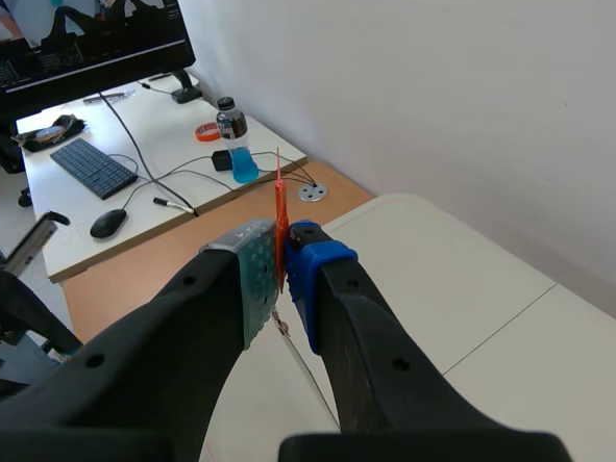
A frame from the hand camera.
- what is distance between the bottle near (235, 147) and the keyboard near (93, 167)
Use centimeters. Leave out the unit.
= 50.9
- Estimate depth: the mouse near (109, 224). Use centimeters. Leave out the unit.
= 100.0
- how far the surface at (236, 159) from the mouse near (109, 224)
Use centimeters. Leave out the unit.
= 34.4
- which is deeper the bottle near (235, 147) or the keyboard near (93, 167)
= keyboard
